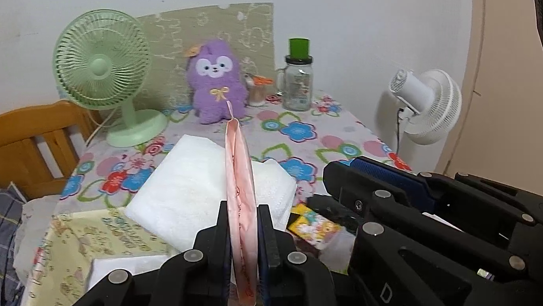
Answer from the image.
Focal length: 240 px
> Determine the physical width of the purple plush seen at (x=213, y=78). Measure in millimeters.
123 millimeters.
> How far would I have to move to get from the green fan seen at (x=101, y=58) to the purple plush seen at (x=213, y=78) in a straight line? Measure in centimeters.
27.5 centimeters.
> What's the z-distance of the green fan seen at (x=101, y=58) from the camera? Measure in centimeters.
38.5 centimeters.
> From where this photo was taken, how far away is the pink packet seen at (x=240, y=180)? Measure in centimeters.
10.3 centimeters.
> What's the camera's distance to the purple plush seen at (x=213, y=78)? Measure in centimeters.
57.6 centimeters.
